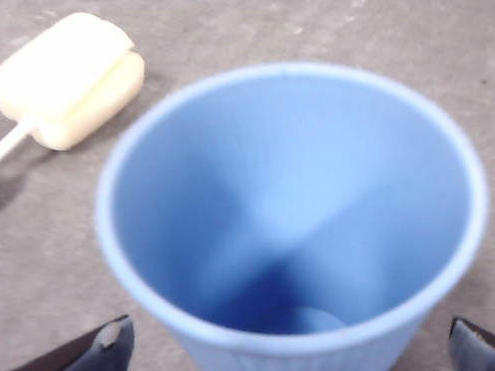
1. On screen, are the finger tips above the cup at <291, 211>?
No.
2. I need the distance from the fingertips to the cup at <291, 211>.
3.7cm.
